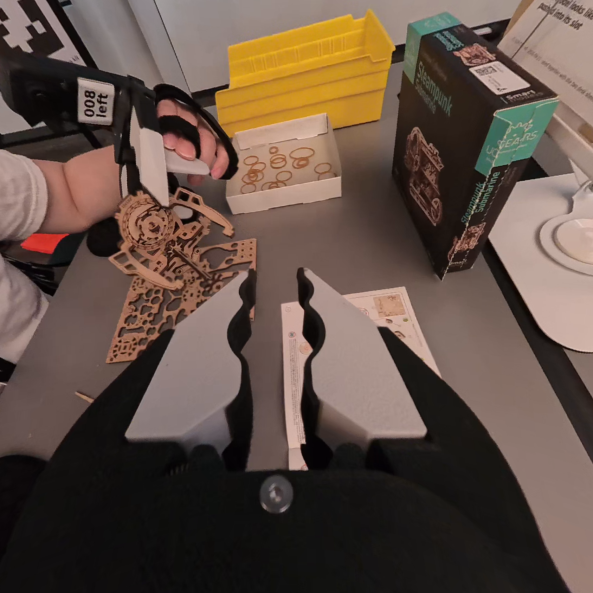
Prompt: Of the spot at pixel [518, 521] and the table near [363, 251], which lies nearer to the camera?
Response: The spot at pixel [518, 521] is in front.

